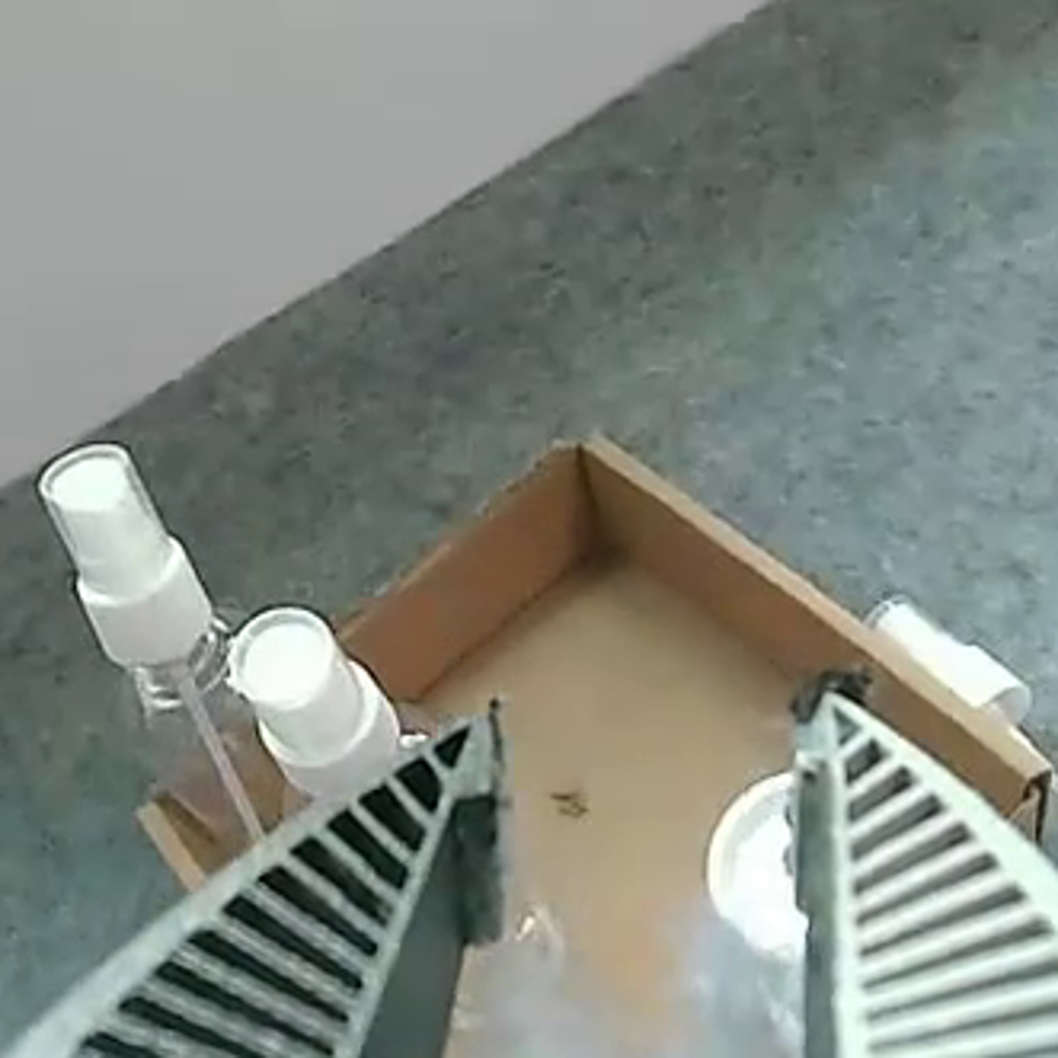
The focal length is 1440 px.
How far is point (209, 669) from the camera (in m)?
0.298
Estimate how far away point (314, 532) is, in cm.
44.9
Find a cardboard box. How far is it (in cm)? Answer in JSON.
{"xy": [644, 644], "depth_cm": 39.4}
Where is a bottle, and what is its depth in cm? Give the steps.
Position in the image: (145, 605)
Edges: (120, 664), (223, 620)
Apparent size = sqrt((223 - 120)^2 + (664 - 620)^2) = 112 px
Real size ≈ 2.2 cm
Distance = focal length * real size / apparent size = 1440 * 2.2 / 112 = 28.3 cm
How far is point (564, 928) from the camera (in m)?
0.351
